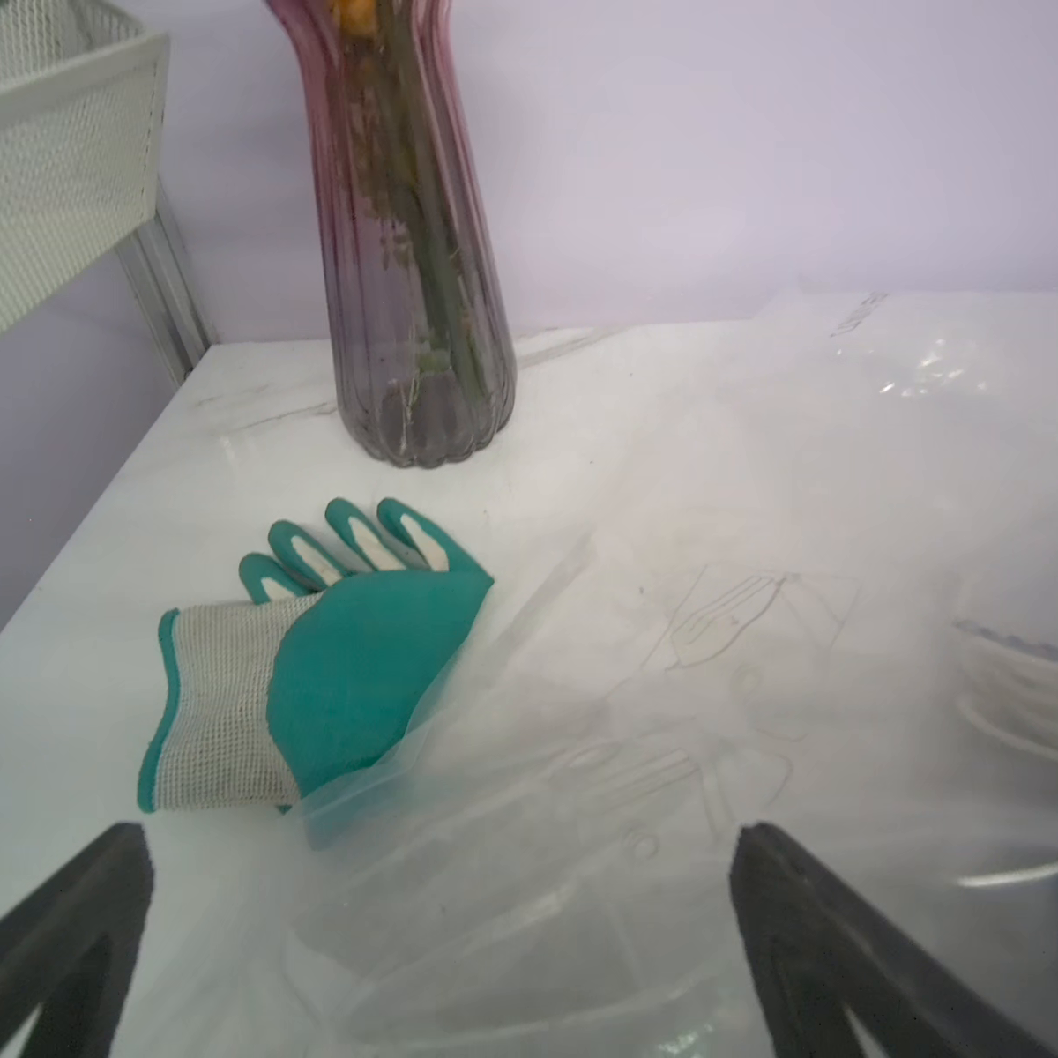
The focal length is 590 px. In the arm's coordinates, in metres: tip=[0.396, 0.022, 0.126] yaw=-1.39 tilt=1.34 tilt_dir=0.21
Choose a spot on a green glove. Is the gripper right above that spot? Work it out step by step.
Green glove: pixel (350, 659)
Where the gripper would land: (500, 1019)
Error right in the image ≈ -0.051 m
Error up in the image ≈ 0.101 m
Image right, in the arm's axes = (cos(yaw), sin(yaw)) = (cos(-1.39), sin(-1.39)) = (0.180, -0.984)
Image up, in the arm's axes = (-sin(yaw), cos(yaw)) = (0.984, 0.180)
Move = error right × image right + error up × image up = -0.051 × (0.180, -0.984) + 0.101 × (0.984, 0.180) = (0.090, 0.068) m
New position = tip + move = (0.396, 0.022) + (0.090, 0.068) = (0.486, 0.090) m
Length of the move = √(0.090² + 0.068²) = 0.113 m
Lined up (within 0.02 m)? 0.113 ≥ 0.02, so no
